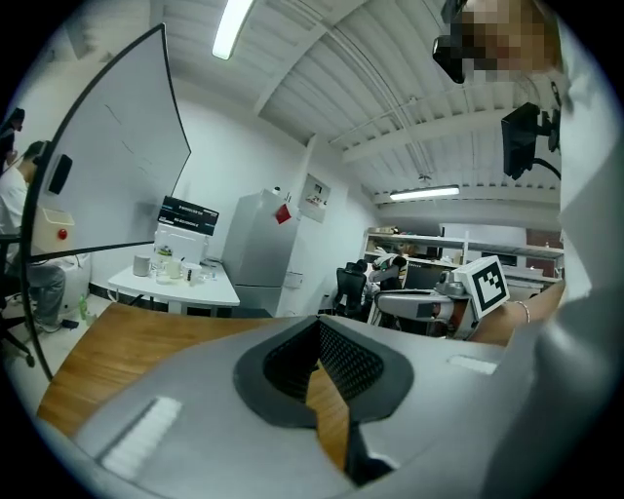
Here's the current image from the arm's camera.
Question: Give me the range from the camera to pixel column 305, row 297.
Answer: I'd say 6.9 feet.

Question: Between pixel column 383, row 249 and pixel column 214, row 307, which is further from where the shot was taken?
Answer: Farther: pixel column 383, row 249

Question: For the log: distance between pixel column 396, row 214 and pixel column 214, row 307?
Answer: They're about 13.0 feet apart.

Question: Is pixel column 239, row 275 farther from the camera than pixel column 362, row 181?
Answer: No

